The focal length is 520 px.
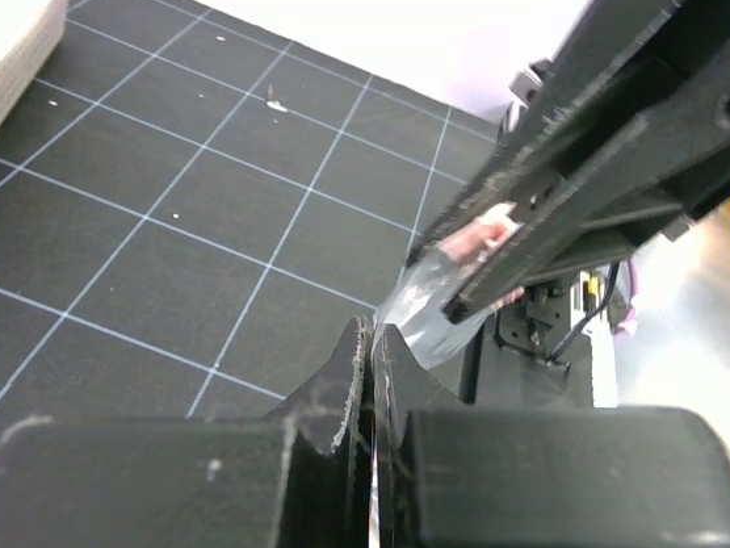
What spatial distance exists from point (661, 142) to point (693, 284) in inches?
21.43

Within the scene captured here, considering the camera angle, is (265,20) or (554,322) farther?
(265,20)

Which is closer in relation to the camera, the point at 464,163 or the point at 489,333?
the point at 489,333

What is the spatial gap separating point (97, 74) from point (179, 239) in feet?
0.738

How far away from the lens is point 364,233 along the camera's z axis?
1.575ft

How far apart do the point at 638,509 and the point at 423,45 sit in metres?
0.704

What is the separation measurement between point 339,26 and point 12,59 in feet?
1.275

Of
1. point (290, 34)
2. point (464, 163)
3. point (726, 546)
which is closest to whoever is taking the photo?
point (726, 546)

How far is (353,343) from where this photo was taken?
0.405 ft

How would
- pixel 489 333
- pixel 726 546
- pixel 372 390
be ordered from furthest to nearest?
pixel 489 333 → pixel 372 390 → pixel 726 546

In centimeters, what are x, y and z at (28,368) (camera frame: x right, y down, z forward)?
(-21.3, 6.0, 33.1)

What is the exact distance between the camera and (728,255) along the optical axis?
0.617m

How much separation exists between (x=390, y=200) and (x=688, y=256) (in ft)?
1.214

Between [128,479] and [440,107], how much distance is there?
0.666 metres

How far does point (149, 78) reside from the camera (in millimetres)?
530

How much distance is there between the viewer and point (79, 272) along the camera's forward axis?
1.248 ft

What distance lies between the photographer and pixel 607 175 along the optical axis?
0.391 ft

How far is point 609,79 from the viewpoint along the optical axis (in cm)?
12.2

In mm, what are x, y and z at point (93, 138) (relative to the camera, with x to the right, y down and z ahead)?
(-240, -120, 461)

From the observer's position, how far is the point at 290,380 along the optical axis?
0.374 m

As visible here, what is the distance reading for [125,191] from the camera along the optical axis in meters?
0.435

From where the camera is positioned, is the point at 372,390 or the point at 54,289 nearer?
the point at 372,390

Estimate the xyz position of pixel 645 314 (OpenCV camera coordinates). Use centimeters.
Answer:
(28.6, 4.2, 51.3)
